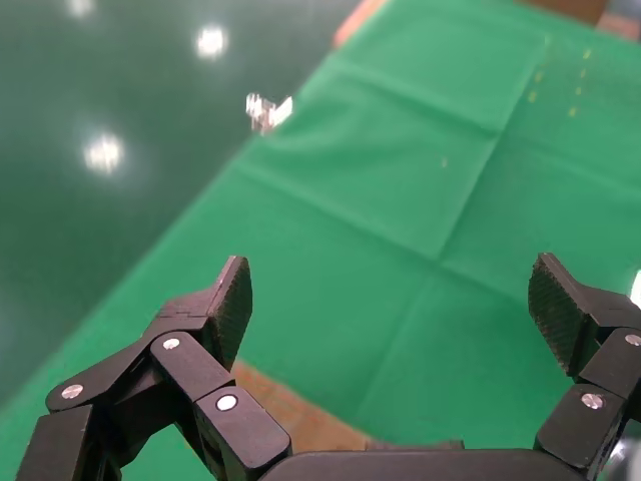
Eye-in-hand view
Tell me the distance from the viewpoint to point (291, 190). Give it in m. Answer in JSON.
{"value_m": 0.61}
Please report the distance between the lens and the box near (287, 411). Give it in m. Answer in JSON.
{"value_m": 0.48}
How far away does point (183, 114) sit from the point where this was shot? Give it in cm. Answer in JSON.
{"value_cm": 69}
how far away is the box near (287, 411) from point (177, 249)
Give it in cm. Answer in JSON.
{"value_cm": 25}
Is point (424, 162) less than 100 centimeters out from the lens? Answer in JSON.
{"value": true}
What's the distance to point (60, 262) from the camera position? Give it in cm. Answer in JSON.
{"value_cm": 57}
